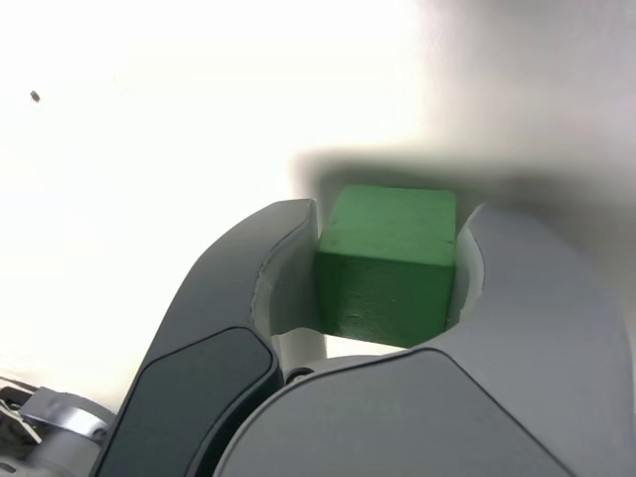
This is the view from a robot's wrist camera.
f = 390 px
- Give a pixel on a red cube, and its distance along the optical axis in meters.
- I'd need a view that shows the red cube, and this one doesn't.
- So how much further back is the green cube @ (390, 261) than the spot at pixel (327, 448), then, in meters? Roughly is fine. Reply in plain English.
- 0.05 m, approximately.
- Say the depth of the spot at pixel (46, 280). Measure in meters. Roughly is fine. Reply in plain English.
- Roughly 0.27 m from the viewpoint.
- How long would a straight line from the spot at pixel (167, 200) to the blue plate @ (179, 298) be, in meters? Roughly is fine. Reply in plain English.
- I don't see any blue plate in this image.
